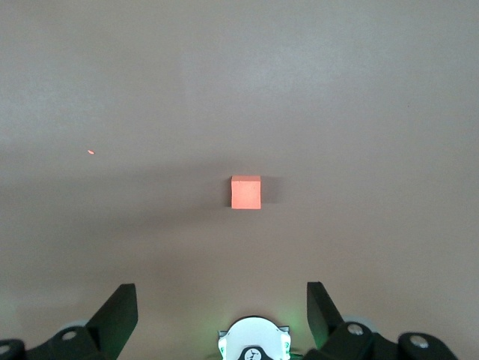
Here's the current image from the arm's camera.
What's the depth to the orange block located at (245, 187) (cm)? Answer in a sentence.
The distance from the camera to the orange block located at (245, 187) is 60.5cm.
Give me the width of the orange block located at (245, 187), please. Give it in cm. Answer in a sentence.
For the orange block located at (245, 187), the width is 5.8cm.
